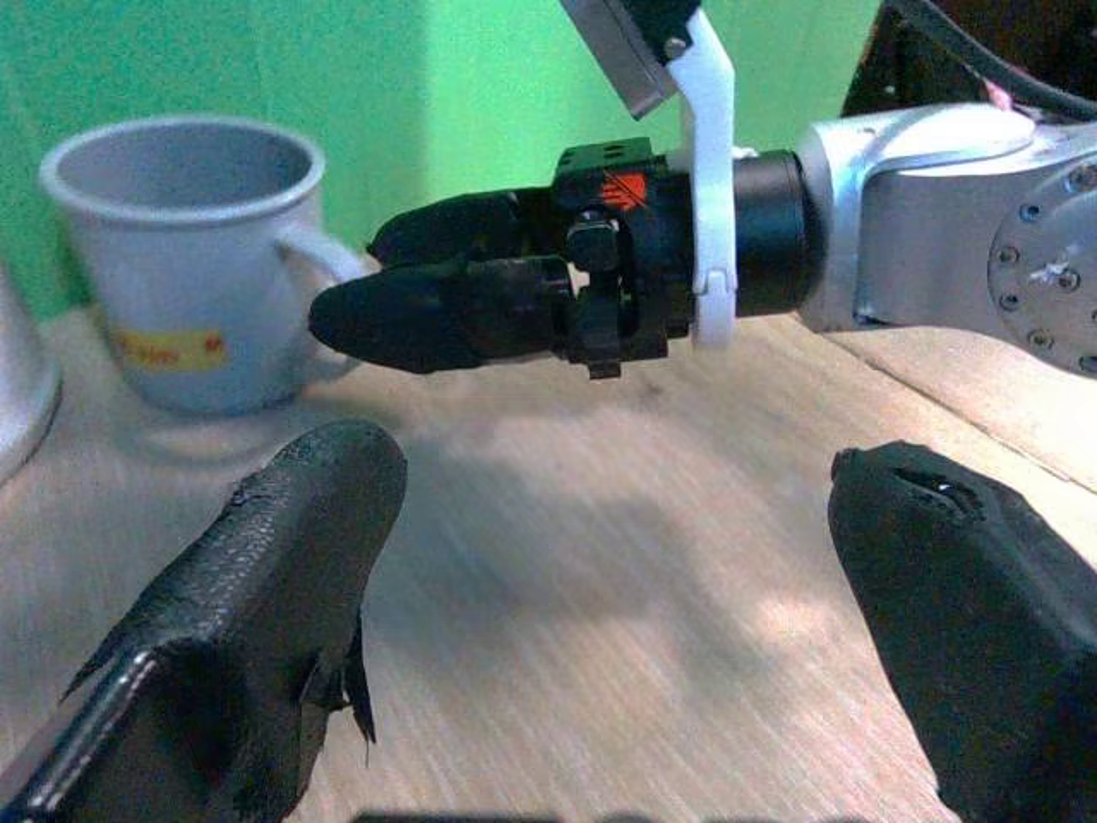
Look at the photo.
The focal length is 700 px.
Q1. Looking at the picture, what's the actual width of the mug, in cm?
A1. Somewhere near 7.6 centimeters.

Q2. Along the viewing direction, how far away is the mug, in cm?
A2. That's 20.1 centimeters.

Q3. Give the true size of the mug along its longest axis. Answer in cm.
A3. Around 10.6 centimeters, longest side.

